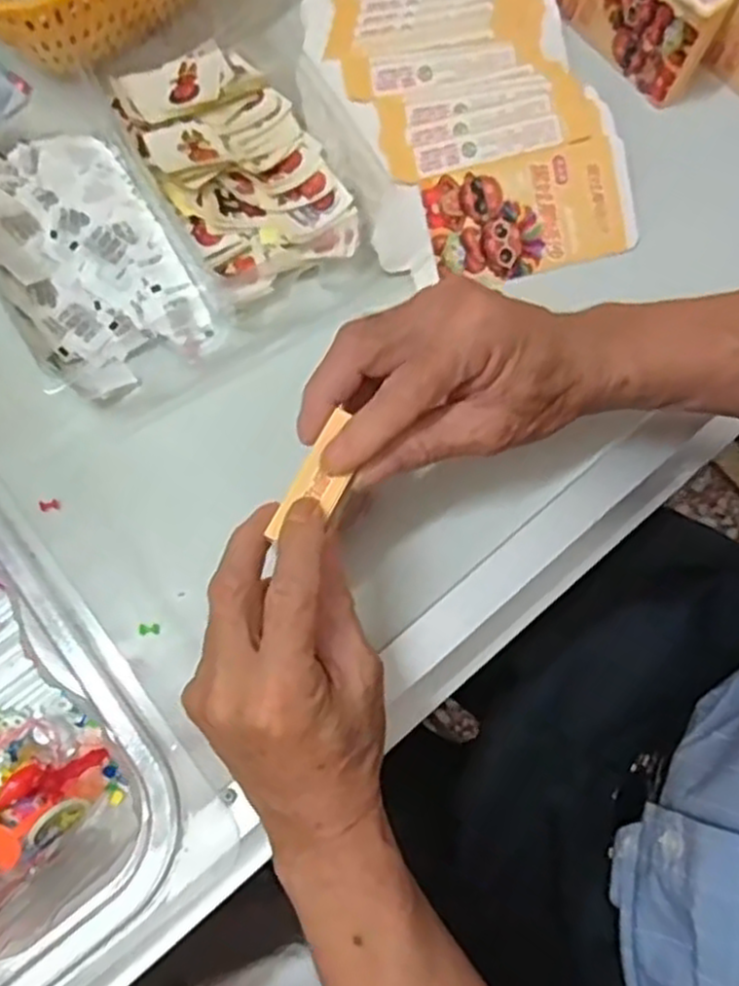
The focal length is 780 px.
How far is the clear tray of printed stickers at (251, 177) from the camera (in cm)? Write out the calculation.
Endpoints: (175, 57), (302, 279)
True size ≈ 14.7 cm
Size in pixels = √((302 - 175)² + (279 - 57)²) = 256 px
Distance from the camera = focal length · true size / size in pixels = 780 · 14.7 / 256 = 44.8 cm
